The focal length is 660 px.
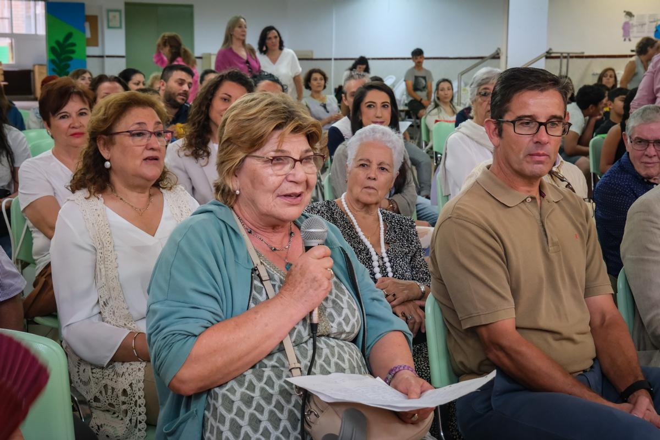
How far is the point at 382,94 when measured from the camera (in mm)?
4699

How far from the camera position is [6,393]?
0.81 meters

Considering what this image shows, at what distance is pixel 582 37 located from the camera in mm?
11977

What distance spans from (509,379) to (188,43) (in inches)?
560

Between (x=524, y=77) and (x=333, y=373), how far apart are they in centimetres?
121

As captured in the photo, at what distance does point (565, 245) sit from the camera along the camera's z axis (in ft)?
6.78

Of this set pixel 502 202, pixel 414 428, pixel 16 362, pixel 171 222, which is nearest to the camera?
pixel 16 362

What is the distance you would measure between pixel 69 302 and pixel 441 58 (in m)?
12.1

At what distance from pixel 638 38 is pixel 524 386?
1144 centimetres

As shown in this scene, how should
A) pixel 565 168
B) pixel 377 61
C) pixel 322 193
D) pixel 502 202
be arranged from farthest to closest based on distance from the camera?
pixel 377 61
pixel 322 193
pixel 565 168
pixel 502 202

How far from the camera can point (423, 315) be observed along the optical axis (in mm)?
2562

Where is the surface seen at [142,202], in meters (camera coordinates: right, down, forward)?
(-0.71, -0.07, 2.52)

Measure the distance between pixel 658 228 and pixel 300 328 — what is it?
1340 millimetres

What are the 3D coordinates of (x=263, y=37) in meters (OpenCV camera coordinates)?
(-0.81, -2.25, 8.16)

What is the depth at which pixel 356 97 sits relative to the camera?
477 cm

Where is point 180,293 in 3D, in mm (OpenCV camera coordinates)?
(-344, 169, 1528)

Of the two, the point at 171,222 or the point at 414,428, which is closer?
the point at 414,428

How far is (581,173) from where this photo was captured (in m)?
3.59

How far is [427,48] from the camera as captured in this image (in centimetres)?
1365

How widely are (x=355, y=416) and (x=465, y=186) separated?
1.25 m

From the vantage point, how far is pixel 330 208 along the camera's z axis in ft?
9.30

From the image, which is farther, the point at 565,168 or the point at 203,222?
the point at 565,168

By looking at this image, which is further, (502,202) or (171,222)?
(171,222)
